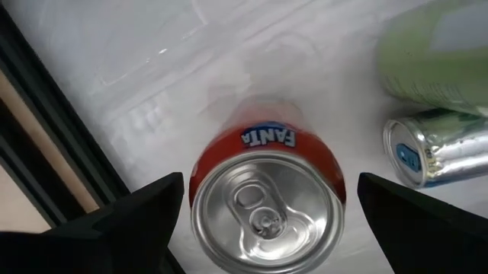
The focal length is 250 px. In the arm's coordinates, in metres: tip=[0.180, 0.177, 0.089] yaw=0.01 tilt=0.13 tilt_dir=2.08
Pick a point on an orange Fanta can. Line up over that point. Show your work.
Orange Fanta can: pixel (266, 205)
Spot straight below the gripper: (269, 182)
Gap right in the image ≈ -0.001 m
Gap up in the image ≈ -0.001 m
Image right, in the arm's axes = (cos(yaw), sin(yaw)) = (cos(0.01), sin(0.01)) = (1.000, 0.010)
Image up, in the arm's axes = (-sin(yaw), cos(yaw)) = (-0.010, 1.000)
Move = gap right × image right + gap up × image up = -0.001 × (1.000, 0.010) + (-0.001) × (-0.010, 1.000) = (-0.001, -0.001) m
Target = tip + move = (0.180, 0.177) + (-0.001, -0.001) = (0.179, 0.176) m
Distance to move = √((-0.001)² + (-0.001)²) = 0.001 m
Lined up before moving (within 0.02 m)? 0.001 < 0.02, so yes
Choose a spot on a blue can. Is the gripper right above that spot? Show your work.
Blue can: pixel (438, 152)
Spot straight below the gripper: (269, 182)
Gap right in the image ≈ 0.109 m
Gap up in the image ≈ 0.000 m
Image right, in the arm's axes = (cos(yaw), sin(yaw)) = (cos(0.01), sin(0.01)) = (1.000, 0.010)
Image up, in the arm's axes = (-sin(yaw), cos(yaw)) = (-0.010, 1.000)
Move = gap right × image right + gap up × image up = 0.109 × (1.000, 0.010) + 0.000 × (-0.010, 1.000) = (0.109, 0.001) m
Target = tip + move = (0.180, 0.177) + (0.109, 0.001) = (0.289, 0.178) m
Distance to move = √(0.109² + 0.001²) = 0.109 m
Lined up (within 0.02 m)? 0.109 ≥ 0.02, so no
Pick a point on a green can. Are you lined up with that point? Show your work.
Green can: pixel (435, 54)
Spot straight below the gripper: (269, 182)
Gap right in the image ≈ 0.080 m
Gap up in the image ≈ 0.056 m
Image right, in the arm's axes = (cos(yaw), sin(yaw)) = (cos(0.01), sin(0.01)) = (1.000, 0.010)
Image up, in the arm's axes = (-sin(yaw), cos(yaw)) = (-0.010, 1.000)
Move = gap right × image right + gap up × image up = 0.080 × (1.000, 0.010) + 0.056 × (-0.010, 1.000) = (0.079, 0.057) m
Target = tip + move = (0.180, 0.177) + (0.079, 0.057) = (0.259, 0.234) m
Distance to move = √(0.079² + 0.057²) = 0.097 m
Lined up (within 0.02 m)? 0.097 ≥ 0.02, so no
